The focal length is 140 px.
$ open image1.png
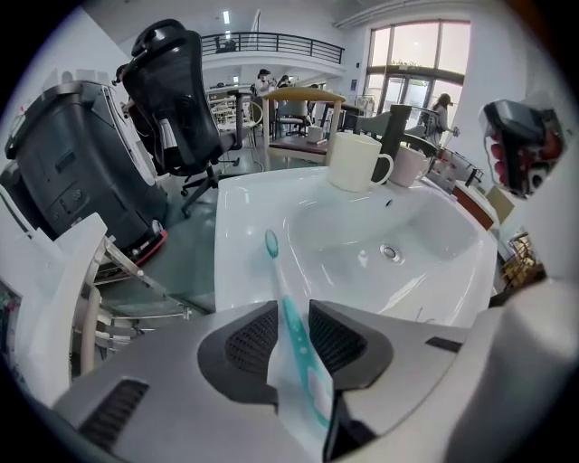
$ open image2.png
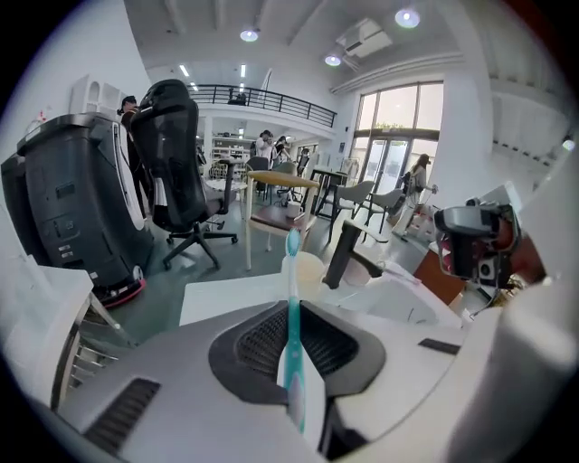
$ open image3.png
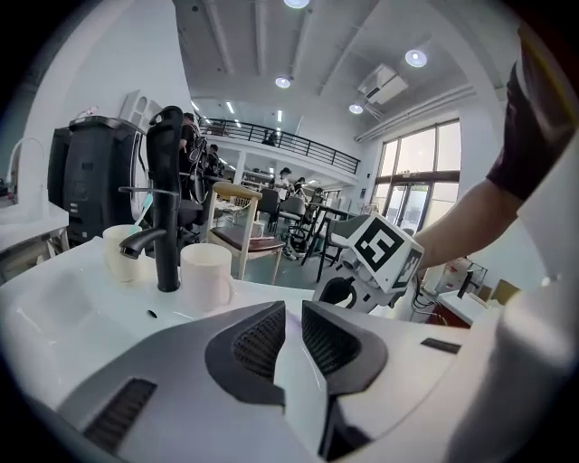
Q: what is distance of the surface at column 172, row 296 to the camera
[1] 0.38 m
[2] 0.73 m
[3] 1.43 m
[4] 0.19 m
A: 4
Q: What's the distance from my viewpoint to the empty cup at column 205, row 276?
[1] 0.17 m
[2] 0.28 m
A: 1
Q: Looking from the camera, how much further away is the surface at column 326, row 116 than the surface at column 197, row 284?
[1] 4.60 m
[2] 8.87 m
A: 1
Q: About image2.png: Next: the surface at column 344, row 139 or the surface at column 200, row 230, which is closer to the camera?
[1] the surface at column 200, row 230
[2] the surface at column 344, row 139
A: 1
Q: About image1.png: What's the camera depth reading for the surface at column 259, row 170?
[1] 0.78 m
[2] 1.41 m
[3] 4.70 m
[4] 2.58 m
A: 2
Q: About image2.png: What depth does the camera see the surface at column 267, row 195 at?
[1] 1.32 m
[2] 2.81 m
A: 2
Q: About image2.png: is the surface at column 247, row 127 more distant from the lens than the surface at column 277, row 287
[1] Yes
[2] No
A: 1
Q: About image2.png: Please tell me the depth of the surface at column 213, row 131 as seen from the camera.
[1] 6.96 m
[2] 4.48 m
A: 2
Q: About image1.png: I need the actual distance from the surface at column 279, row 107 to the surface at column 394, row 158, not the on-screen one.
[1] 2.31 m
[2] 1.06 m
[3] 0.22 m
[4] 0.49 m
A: 1
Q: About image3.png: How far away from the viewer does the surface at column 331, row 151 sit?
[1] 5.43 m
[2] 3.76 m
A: 1
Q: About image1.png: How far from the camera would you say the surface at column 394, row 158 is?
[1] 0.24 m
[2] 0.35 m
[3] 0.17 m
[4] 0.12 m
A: 1
